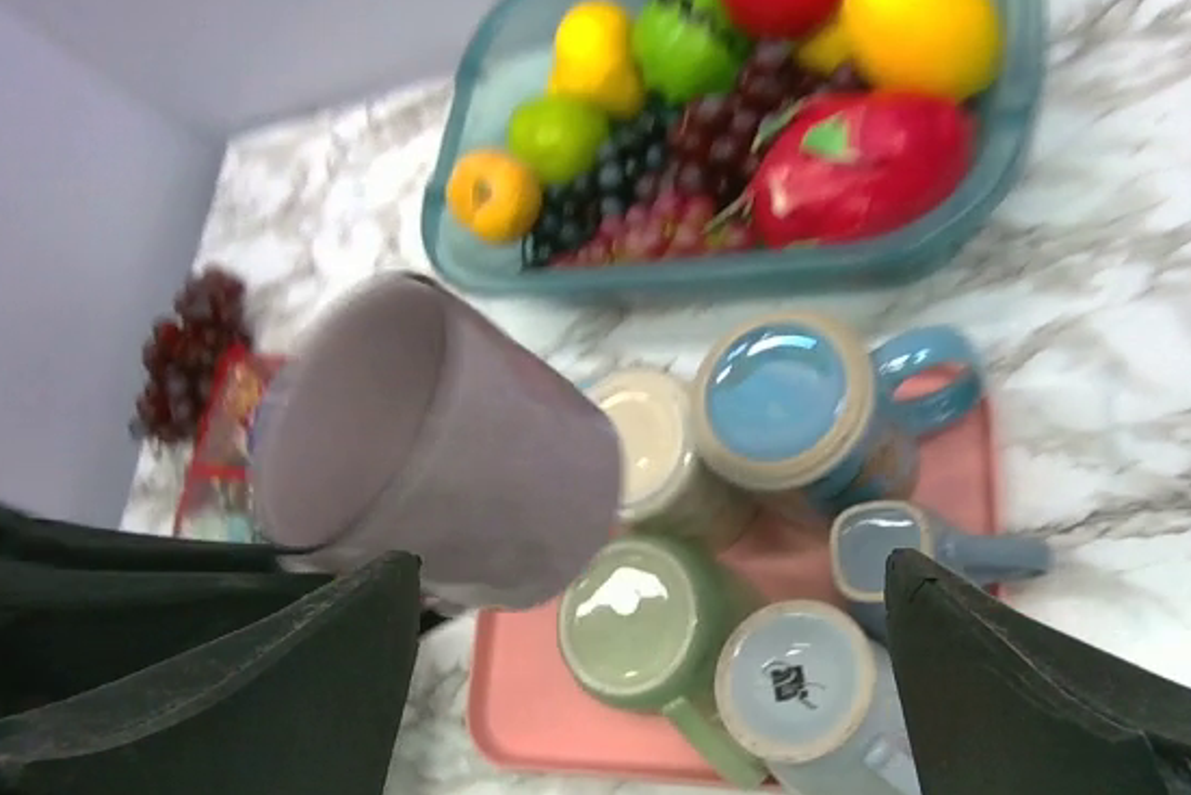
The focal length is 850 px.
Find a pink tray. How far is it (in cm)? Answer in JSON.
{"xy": [531, 718], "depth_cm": 49.8}
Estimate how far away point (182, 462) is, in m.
0.710
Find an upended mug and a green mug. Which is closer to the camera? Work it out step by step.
Upended mug: at (496, 434), depth ≈ 23.5 cm
Green mug: at (646, 620), depth ≈ 38.7 cm
Compare the depths: 23.5 < 38.7
Answer: upended mug
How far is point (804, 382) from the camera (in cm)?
36.2
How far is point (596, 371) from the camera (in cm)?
55.7
